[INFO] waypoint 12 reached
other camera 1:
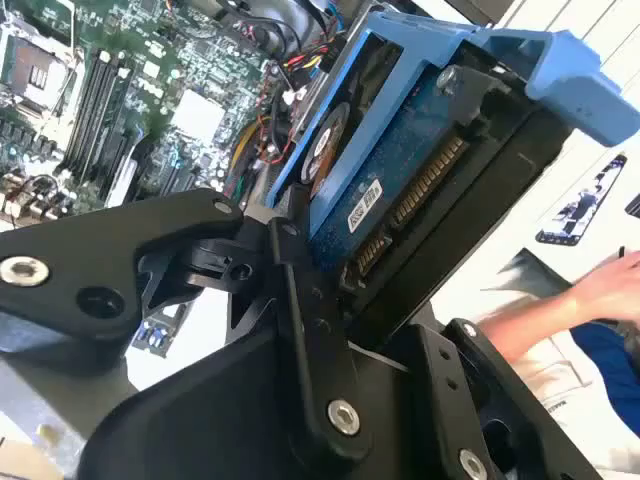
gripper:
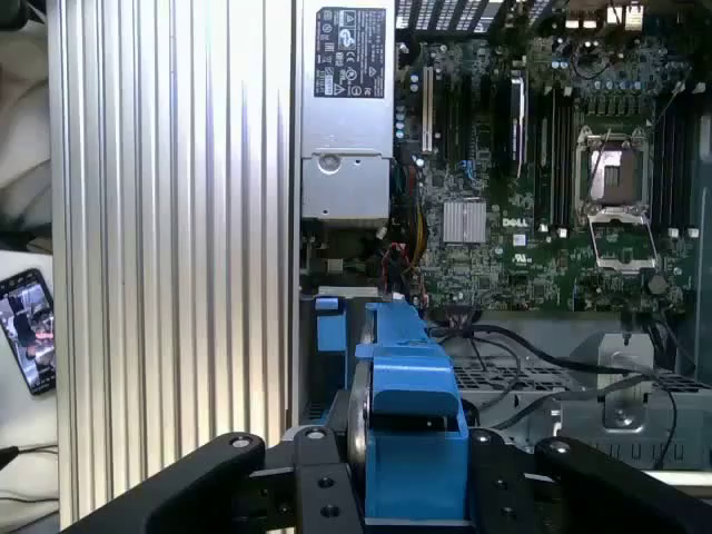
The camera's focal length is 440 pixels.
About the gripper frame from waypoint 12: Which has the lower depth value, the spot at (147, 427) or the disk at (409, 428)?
disk at (409, 428)

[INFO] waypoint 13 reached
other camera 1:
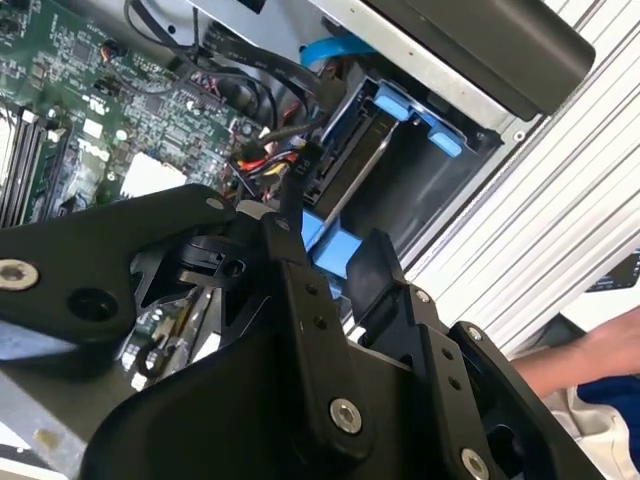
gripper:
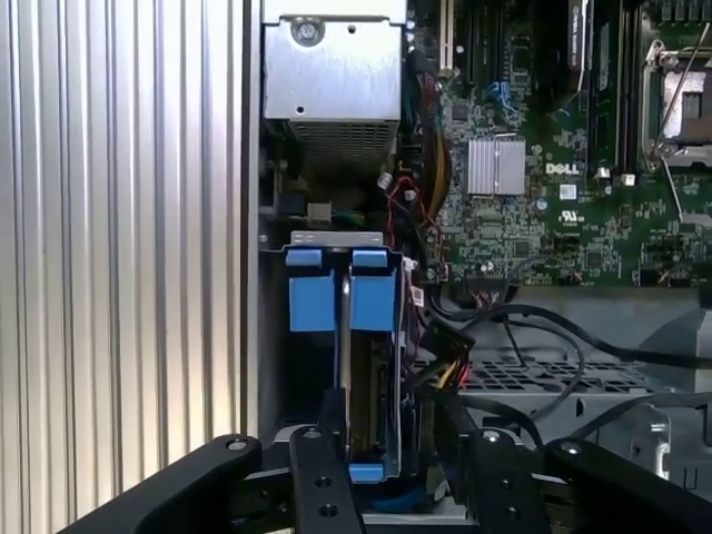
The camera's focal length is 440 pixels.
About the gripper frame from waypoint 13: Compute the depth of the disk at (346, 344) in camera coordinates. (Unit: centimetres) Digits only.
22.0

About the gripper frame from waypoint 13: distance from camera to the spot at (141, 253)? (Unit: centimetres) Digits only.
36.3

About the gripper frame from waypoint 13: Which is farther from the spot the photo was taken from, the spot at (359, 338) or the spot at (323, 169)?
spot at (323, 169)

